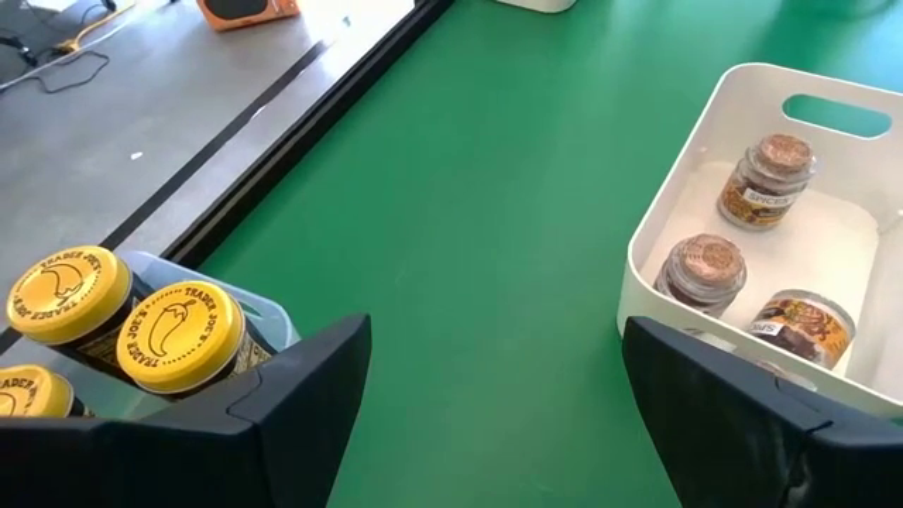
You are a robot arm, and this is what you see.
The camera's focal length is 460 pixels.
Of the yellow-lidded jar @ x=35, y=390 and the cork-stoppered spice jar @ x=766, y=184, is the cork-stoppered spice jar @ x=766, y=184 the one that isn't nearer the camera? yes
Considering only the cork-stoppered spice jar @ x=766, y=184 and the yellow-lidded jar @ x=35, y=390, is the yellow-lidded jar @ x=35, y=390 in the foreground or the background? the foreground
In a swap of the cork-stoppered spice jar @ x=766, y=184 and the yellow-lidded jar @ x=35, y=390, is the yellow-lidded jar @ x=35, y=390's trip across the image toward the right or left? right
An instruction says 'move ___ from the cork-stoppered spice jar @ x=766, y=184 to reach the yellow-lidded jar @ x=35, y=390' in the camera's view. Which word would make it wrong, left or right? right
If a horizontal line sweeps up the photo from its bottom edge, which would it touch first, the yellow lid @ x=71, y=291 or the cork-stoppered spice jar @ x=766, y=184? the yellow lid
